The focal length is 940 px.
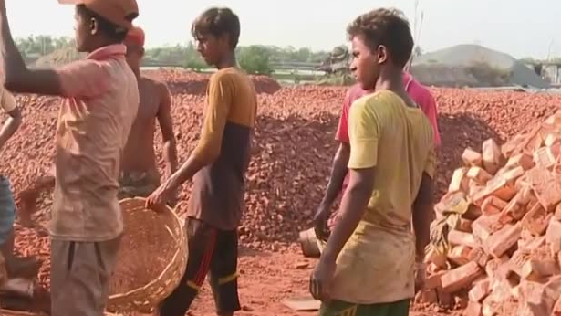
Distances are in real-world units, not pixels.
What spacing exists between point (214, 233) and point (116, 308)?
0.68 meters

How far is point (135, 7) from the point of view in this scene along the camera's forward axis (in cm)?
380

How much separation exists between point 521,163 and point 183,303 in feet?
11.4

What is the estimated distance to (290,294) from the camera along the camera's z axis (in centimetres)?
771

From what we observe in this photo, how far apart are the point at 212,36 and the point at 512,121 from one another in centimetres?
1002

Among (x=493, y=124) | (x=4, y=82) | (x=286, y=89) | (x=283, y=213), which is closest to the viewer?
(x=4, y=82)

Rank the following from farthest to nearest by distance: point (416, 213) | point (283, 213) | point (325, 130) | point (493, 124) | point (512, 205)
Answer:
point (493, 124) → point (325, 130) → point (283, 213) → point (512, 205) → point (416, 213)

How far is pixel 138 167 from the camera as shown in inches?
228

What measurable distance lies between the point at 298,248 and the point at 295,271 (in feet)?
3.10

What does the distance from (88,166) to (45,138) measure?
401 inches

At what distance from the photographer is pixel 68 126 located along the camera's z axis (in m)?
3.79

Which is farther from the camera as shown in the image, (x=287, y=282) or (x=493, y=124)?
(x=493, y=124)

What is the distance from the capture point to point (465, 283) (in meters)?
7.18

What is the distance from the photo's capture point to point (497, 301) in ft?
21.3

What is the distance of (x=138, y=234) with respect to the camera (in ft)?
19.0

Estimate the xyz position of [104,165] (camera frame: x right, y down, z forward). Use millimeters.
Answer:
(-721, 32, 3796)

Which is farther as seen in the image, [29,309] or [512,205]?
[512,205]

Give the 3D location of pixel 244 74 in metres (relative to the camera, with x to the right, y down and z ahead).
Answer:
(-0.20, -0.46, 5.13)

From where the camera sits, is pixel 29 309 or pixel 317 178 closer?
pixel 29 309

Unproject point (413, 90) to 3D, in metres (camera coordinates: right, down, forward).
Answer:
(0.67, -0.34, 4.90)

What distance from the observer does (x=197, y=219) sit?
5.16 m

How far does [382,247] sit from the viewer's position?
148 inches

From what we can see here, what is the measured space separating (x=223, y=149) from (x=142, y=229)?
98cm
